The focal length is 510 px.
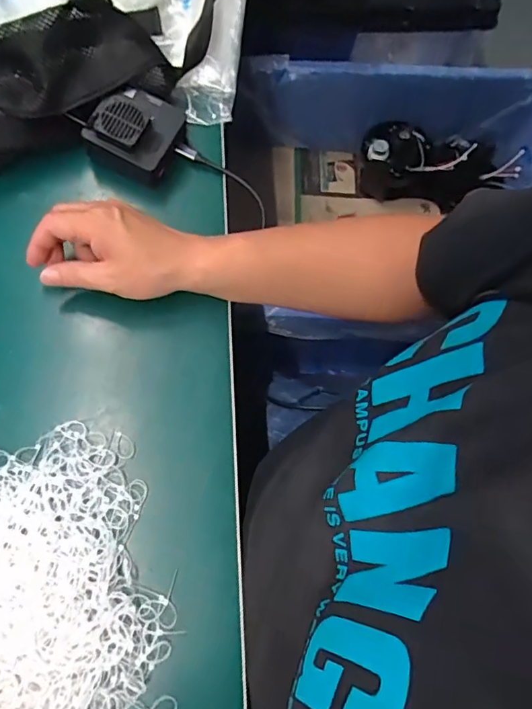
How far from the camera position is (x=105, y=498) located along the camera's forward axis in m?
0.391

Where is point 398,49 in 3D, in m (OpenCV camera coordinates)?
(0.217, -0.514, 0.853)

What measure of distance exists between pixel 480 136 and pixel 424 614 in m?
0.854

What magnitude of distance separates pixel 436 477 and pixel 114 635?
257mm

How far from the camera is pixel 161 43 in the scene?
1.581ft

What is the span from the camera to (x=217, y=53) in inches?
19.60

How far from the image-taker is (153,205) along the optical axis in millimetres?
522

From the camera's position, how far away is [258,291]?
42.7cm

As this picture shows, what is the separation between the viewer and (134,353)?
428 mm

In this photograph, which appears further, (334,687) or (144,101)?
(144,101)

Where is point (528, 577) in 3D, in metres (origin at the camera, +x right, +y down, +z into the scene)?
(0.088, 0.076, 0.186)

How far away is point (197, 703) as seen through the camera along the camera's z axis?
1.200ft

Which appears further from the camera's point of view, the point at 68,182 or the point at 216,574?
the point at 68,182

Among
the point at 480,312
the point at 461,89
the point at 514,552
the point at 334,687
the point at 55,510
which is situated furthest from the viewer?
the point at 461,89

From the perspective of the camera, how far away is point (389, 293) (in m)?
0.430

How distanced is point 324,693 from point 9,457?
0.287 metres

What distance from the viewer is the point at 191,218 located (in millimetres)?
529

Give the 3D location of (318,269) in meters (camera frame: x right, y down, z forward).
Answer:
(0.040, -0.071, 0.417)

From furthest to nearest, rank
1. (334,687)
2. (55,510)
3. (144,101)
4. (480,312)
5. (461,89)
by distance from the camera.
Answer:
(461,89)
(144,101)
(55,510)
(480,312)
(334,687)

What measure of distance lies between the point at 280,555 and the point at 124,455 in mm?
148

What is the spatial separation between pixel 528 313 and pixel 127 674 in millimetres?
349

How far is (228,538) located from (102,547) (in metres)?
0.097

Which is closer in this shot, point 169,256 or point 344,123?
point 169,256
